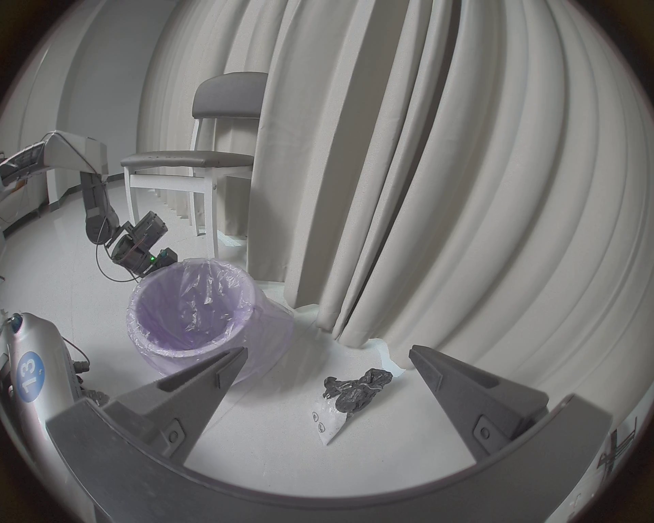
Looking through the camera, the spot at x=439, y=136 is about 222 mm away.
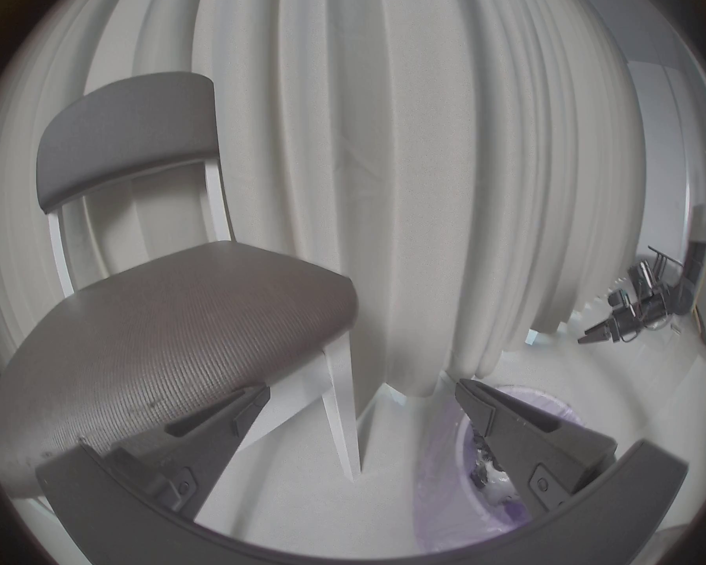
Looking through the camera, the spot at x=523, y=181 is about 291 mm away.
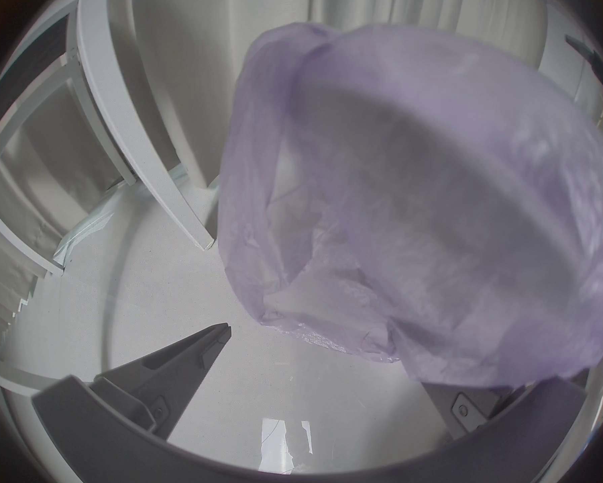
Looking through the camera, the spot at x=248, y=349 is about 207 mm away.
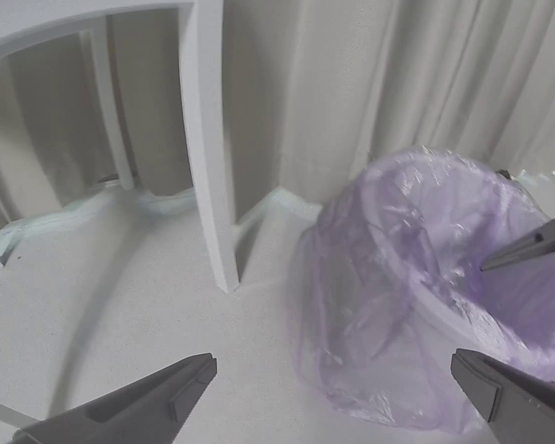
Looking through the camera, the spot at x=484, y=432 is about 218 mm away.
